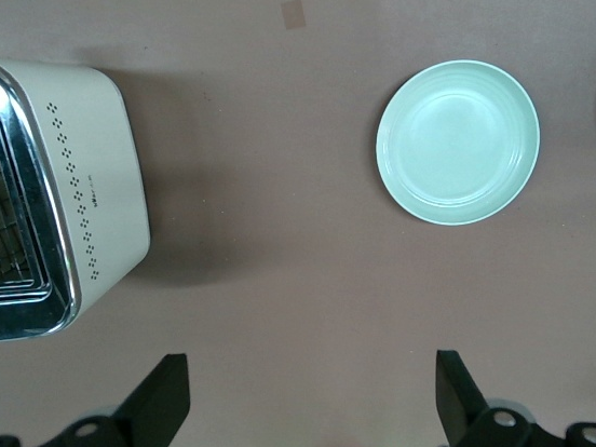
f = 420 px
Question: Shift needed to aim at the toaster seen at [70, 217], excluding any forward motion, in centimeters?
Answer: Left: 23.1 centimetres, then up: 3.2 centimetres

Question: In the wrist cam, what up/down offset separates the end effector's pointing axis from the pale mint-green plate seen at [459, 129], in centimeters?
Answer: Up: 12.3 centimetres

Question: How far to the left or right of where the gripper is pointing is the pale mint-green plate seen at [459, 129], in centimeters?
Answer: Right: 15.5 centimetres

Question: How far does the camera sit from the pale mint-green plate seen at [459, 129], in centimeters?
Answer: ~51.5 centimetres

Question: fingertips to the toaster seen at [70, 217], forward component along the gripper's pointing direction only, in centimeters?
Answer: ~20.8 centimetres

